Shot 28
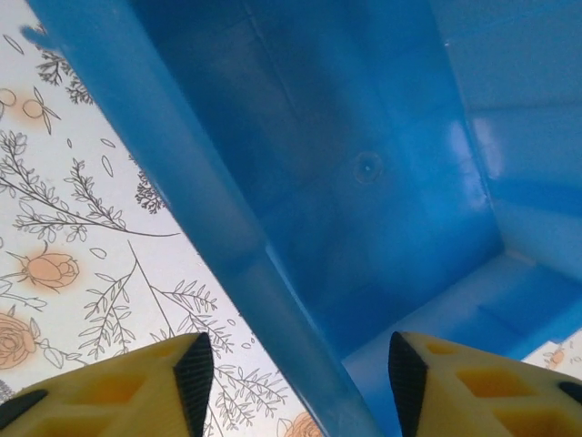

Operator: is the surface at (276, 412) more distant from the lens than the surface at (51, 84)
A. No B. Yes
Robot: B
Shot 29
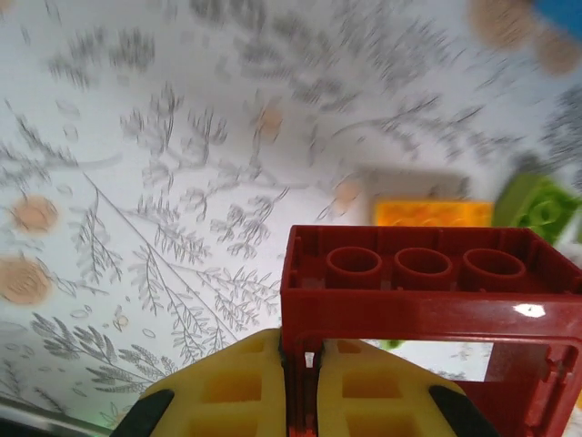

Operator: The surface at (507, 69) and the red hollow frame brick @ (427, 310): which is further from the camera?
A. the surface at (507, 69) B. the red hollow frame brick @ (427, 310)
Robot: A
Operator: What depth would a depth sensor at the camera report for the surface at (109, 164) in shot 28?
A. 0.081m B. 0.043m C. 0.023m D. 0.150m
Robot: D
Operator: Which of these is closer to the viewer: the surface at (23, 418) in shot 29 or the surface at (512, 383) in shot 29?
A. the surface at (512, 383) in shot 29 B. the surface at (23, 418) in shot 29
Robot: A
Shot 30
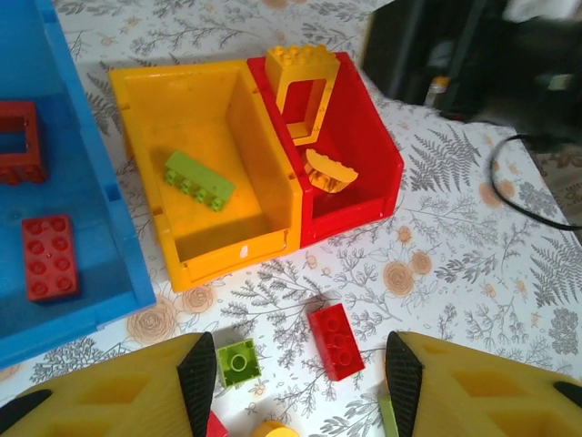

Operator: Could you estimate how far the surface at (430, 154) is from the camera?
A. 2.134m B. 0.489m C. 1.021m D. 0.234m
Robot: B
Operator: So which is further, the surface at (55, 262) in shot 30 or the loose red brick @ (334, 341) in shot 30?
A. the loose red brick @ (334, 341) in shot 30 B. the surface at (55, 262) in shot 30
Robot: A
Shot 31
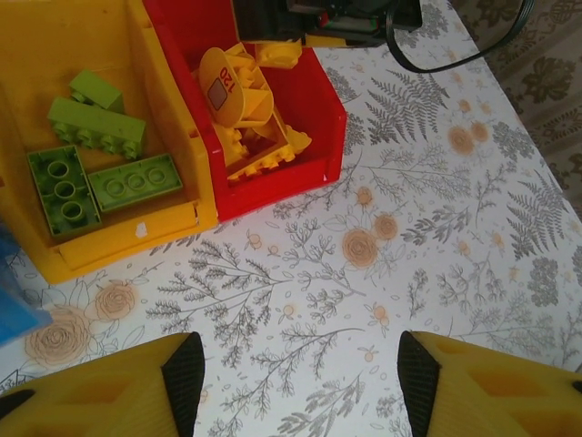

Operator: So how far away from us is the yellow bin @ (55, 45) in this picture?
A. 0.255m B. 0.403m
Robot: A
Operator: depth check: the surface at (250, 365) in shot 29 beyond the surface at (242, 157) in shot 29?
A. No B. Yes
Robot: A
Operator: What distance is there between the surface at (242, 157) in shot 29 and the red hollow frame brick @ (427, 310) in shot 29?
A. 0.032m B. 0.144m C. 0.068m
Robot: B
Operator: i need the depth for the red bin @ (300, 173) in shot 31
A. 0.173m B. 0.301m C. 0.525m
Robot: B
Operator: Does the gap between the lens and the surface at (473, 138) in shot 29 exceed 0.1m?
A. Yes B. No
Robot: A
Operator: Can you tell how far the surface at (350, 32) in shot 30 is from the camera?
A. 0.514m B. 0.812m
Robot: A
